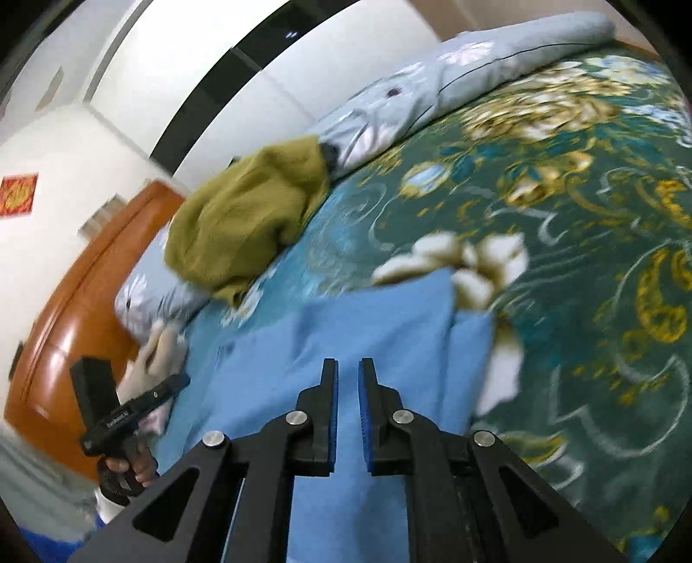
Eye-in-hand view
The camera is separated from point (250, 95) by 125.6 cm.
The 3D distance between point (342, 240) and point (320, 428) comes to 29.0 cm.
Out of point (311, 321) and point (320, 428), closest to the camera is point (320, 428).
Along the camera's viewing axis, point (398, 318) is 16.8 cm out.
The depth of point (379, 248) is 27.5 cm.
